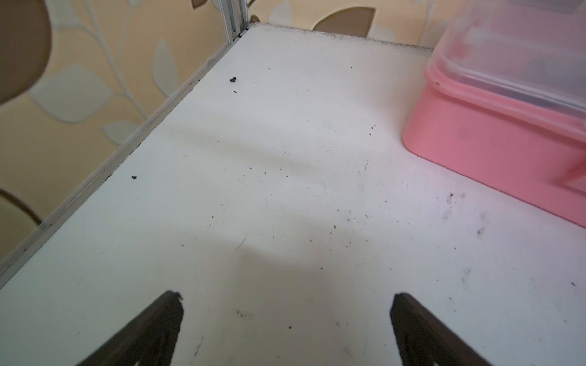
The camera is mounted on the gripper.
(1) Quick one: the spot at pixel (537, 324) or the spot at pixel (490, 144), which is farther out from the camera? Answer in a sentence.
Solution: Between the spot at pixel (490, 144) and the spot at pixel (537, 324), the object deeper in the scene is the spot at pixel (490, 144).
(2) Work out how far the spot at pixel (490, 144) is from the spot at pixel (157, 293). (in inches) Answer in a sentence.
Solution: The straight-line distance between the spot at pixel (490, 144) and the spot at pixel (157, 293) is 10.2 in.
(3) So how far is the spot at pixel (346, 192) from the spot at pixel (537, 324), in inches? Answer in a sentence.
Solution: A straight line from the spot at pixel (346, 192) to the spot at pixel (537, 324) would be 5.4 in long.
(4) how far away is the spot at pixel (157, 293) from the camera in this shot
(in inches) Answer in a sentence.
Solution: Along the camera's viewing axis, the spot at pixel (157, 293) is 5.8 in out.
(5) How far does the camera sit from the spot at pixel (496, 85), in inches? Answer in a sentence.
Solution: The spot at pixel (496, 85) lies at roughly 5.6 in from the camera.
(6) Distance of the spot at pixel (284, 227) from camera < 5 in?
Solution: Nope.
(7) distance from camera to the spot at pixel (221, 165), in inches? Answer in a sentence.
Solution: The spot at pixel (221, 165) is at a depth of 8.1 in.
